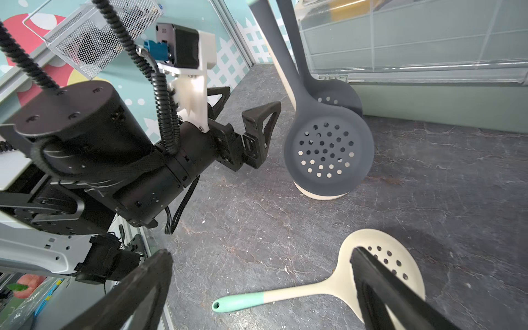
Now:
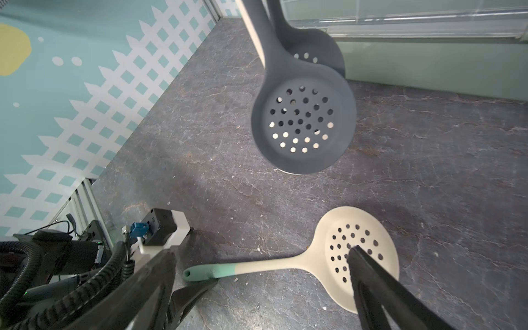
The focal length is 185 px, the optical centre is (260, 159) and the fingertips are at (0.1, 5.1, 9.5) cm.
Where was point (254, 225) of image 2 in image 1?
[282, 246]
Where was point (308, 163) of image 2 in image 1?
[333, 186]
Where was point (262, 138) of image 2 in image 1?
[292, 164]
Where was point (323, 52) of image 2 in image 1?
[343, 97]
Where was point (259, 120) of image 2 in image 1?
[290, 149]
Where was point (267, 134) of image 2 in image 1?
[296, 161]
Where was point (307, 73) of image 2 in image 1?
[329, 113]
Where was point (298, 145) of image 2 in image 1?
[323, 170]
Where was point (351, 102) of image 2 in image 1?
[368, 136]
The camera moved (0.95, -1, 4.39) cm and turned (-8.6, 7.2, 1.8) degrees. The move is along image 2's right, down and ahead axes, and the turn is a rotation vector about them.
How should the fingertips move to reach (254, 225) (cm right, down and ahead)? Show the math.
Match in image 1: (282, 246)
Lens distortion: small, but non-square pixels can throw off triangulation
Depth by eye ≈ 31.3 cm
Right of the camera ≈ -0.9 cm
Down from the camera ≈ 10.4 cm
Offset = (right, down, depth) − fingertips = (-0.9, 10.4, 31.3) − (0.1, 5.1, 9.5) = (-1.0, 5.3, 21.8) cm
Between the fingers? no
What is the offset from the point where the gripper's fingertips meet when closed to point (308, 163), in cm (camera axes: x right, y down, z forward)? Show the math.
Match in image 1: (333, 186)
Lens distortion: small
With the camera's turn undone = (333, 186) rotated by (8.6, -7.2, -1.8) degrees = (307, 156)
Disparity in y = 156 − 163 = -7 px, too small to triangulate
Depth by eye ≈ 20.2 cm
Right of the camera = (x − centre x) × depth ÷ focal length = (308 − 260) × 20.2 ÷ 185 = 5.2 cm
Down from the camera = (y − centre y) × depth ÷ focal length = (163 − 159) × 20.2 ÷ 185 = 0.4 cm
Offset = (right, down, depth) − fingertips = (5.2, 0.4, 20.2) − (0.1, 5.1, 9.5) = (5.1, -4.7, 10.7) cm
Between the fingers? no
